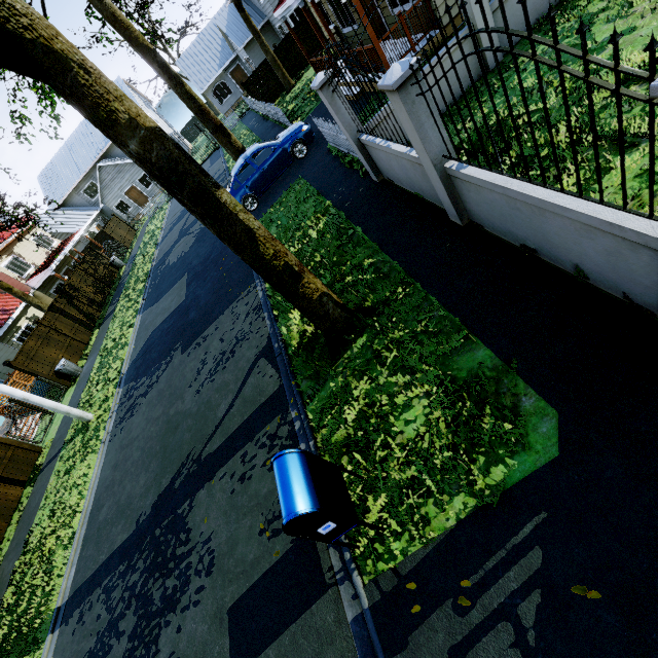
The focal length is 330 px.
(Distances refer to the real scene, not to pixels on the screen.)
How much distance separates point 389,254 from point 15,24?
531cm

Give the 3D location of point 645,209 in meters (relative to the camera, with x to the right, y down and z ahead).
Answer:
(3.50, -1.33, 3.64)

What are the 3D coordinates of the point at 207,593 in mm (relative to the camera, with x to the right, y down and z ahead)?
(-1792, 3895, 4840)

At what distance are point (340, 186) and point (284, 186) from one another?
395cm

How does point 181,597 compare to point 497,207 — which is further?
point 181,597

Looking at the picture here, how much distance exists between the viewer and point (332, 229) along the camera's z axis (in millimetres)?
7773

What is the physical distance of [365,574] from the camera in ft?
12.1

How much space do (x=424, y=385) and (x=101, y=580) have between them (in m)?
7.53

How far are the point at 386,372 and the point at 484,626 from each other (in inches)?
112

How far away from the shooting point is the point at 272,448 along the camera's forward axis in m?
5.61

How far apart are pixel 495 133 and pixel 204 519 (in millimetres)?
8641

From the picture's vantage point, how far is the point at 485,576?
2.99 metres

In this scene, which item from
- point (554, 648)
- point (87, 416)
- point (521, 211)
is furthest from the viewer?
point (87, 416)

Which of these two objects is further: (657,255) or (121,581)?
(121,581)

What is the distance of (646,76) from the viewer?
1.85m

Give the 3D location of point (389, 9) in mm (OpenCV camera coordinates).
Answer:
(2015, -10696, 11023)

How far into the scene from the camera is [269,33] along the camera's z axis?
28266mm

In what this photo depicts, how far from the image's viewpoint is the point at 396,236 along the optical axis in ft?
21.1

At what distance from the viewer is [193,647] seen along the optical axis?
450 centimetres

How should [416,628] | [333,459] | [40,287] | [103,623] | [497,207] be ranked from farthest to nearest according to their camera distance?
[40,287] → [103,623] → [333,459] → [497,207] → [416,628]

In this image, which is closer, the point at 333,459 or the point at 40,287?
the point at 333,459

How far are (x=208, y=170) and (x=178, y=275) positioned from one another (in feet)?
52.3

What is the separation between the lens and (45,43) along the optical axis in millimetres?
3000
